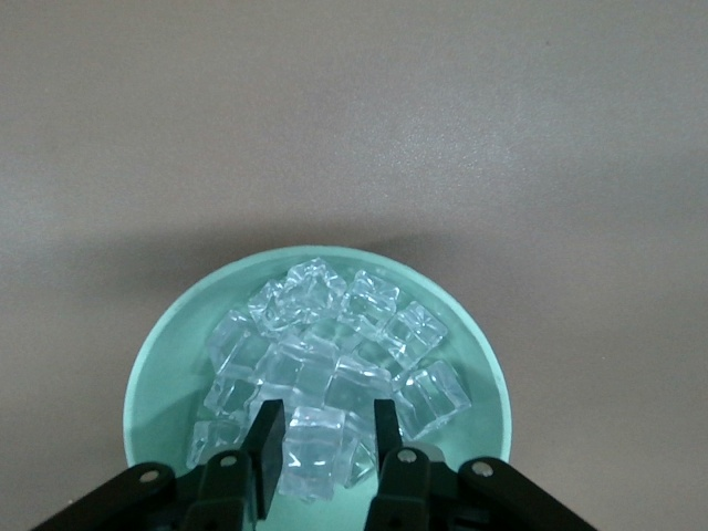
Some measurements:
pixel of the ice	(322, 375)
